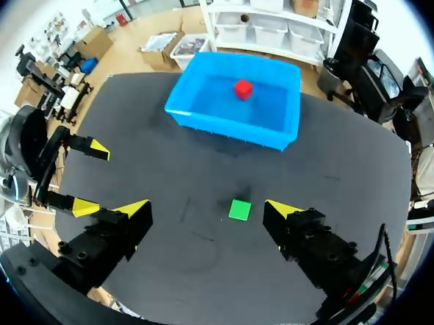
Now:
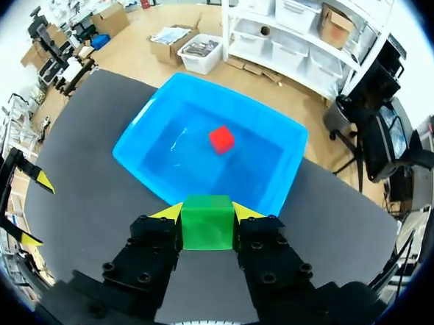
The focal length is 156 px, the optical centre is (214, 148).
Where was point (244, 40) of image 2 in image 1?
[228, 31]
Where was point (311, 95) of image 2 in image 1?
[301, 66]
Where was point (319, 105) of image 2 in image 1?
[311, 73]
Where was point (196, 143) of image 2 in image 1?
[224, 98]
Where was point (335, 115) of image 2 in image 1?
[326, 77]
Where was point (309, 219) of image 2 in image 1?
[325, 134]
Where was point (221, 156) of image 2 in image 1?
[245, 101]
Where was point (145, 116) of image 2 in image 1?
[183, 83]
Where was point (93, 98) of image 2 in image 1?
[117, 95]
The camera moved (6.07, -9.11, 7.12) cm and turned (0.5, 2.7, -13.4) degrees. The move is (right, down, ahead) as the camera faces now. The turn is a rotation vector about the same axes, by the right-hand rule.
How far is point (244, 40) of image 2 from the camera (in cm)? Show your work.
Match in image 1: (228, 31)
Lens distortion: too large to triangulate
Estimated depth: about 102.9 cm
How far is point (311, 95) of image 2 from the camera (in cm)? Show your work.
Match in image 1: (301, 66)
Lens distortion: too large to triangulate
Estimated depth: about 114.7 cm
